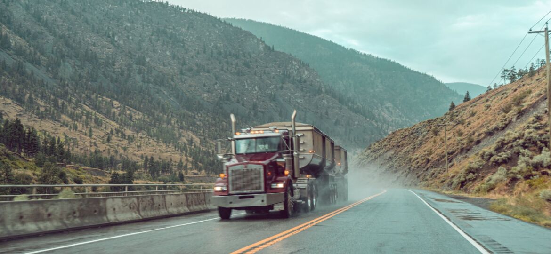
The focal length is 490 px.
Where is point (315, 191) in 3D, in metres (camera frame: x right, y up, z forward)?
(1.83, -2.95, 22.34)

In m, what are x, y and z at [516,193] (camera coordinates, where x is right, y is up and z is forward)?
(14.00, -3.87, 28.52)

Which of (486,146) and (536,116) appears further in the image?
(486,146)

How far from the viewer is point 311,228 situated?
1293 centimetres

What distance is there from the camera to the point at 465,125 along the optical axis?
2852 inches

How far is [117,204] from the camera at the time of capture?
1591 cm

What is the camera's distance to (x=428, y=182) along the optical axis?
65.6m

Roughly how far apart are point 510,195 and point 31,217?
92.1 ft

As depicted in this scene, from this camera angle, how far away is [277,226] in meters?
13.9

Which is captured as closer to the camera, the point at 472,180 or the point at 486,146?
the point at 472,180

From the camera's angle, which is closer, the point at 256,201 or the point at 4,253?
the point at 4,253

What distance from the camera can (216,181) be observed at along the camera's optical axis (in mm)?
17094

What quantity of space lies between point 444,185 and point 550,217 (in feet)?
126

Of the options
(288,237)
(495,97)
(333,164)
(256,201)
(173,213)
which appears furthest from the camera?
(495,97)

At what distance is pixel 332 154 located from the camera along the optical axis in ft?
94.3

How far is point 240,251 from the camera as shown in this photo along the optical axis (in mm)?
8875

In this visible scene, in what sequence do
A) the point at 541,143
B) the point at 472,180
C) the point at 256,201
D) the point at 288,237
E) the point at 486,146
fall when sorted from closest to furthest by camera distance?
the point at 288,237 < the point at 256,201 < the point at 541,143 < the point at 472,180 < the point at 486,146

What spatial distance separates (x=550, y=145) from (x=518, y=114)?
26491 millimetres

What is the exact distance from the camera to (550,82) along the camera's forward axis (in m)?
27.2

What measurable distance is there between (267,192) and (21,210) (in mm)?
7417

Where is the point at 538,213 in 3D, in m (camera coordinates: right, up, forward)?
(9.38, -3.09, 17.53)

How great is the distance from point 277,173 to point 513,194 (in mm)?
18685

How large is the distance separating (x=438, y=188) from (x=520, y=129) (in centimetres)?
1653
